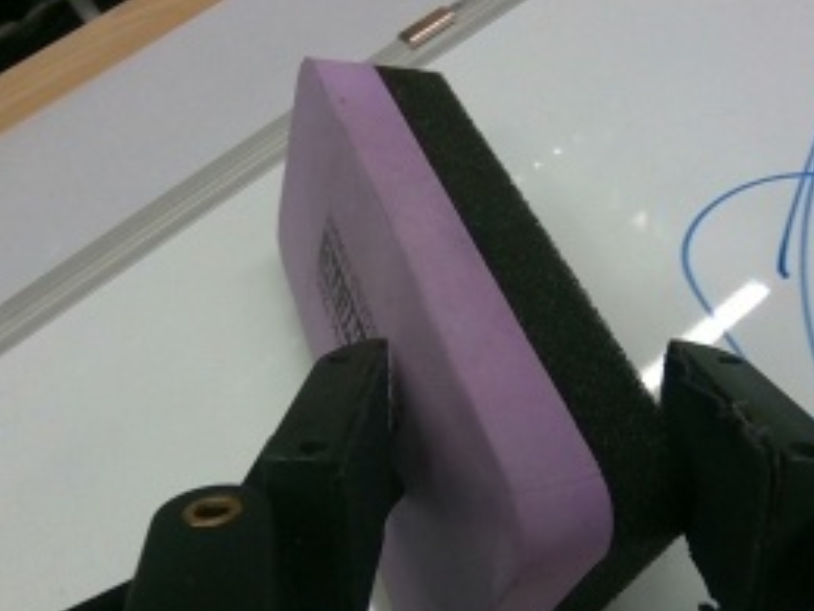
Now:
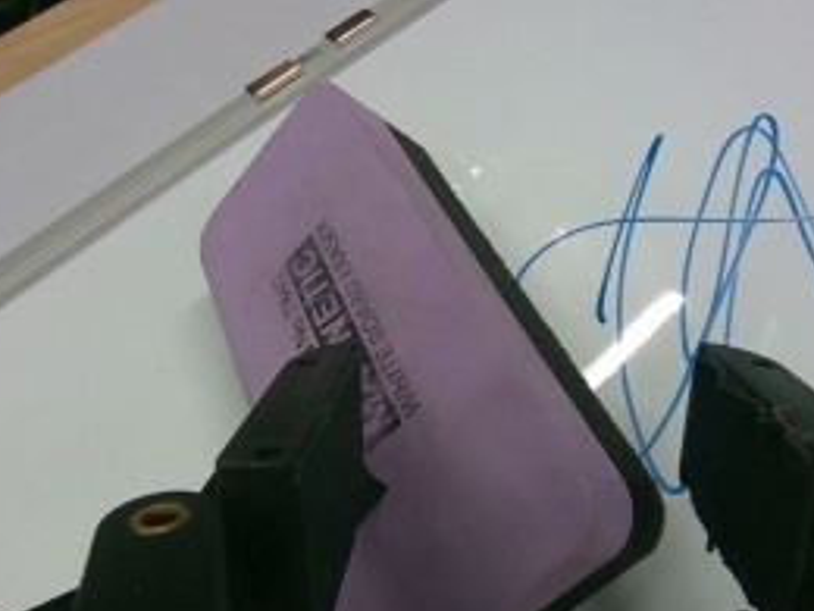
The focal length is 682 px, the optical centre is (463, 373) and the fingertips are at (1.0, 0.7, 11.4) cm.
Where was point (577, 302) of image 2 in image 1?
[754, 258]
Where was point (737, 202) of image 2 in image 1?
out of view
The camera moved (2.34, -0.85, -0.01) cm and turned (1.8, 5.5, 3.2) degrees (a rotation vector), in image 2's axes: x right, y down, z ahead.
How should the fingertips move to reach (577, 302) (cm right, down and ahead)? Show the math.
Match in image 1: (754, 258)
Lens distortion: small
Corrected for the turn = (754, 258) rotated by (-1.8, -5.5, -3.2) degrees = (672, 270)
Parallax in x = 672 - 577 = 95 px
Pixels from centre = 672 - 463 = 209 px
Depth = (focal length × move right - pixels from centre × move ahead) / parallax = (682 × 2.34 - 209 × (-0.01)) / 95 = (1595.88 - (-2.09)) / 95 = 1597.97 / 95 = 16.8 cm
Right of the camera = (x - centre x) × depth / focal length = (577 - 463) × 16.8 / 682 = 2.8 cm
Down from the camera = (y - centre y) × depth / focal length = (302 - 373) × 16.8 / 682 = -1.7 cm
Offset = (right, down, depth) - fingertips = (2.8, -1.7, 16.8) - (1.0, 0.7, 11.4) = (1.8, -2.4, 5.4) cm
Would closing now pinch that exact spot? no
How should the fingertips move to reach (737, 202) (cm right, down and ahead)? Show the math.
Match in image 1: out of view, so can't triangulate
Depth by eye ≈ 17.0 cm
Right of the camera = (x - centre x) × depth / focal length = (737 - 463) × 17.0 / 682 = 6.8 cm
Down from the camera = (y - centre y) × depth / focal length = (202 - 373) × 17.0 / 682 = -4.3 cm
Offset = (right, down, depth) - fingertips = (6.8, -4.3, 17.0) - (1.0, 0.7, 11.4) = (5.8, -5.0, 5.6) cm
Would closing now pinch that exact spot? no
